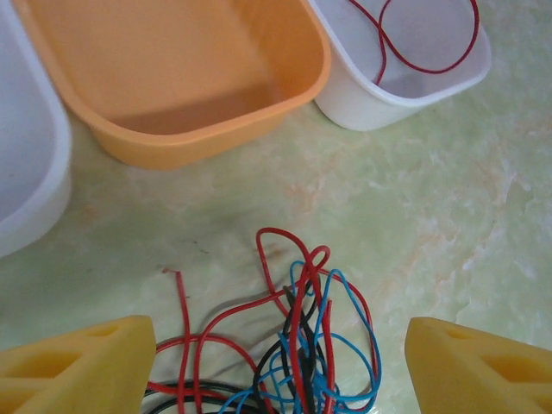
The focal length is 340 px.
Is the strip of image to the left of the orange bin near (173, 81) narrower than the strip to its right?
Yes.
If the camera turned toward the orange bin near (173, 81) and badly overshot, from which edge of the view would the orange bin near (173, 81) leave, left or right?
Right.
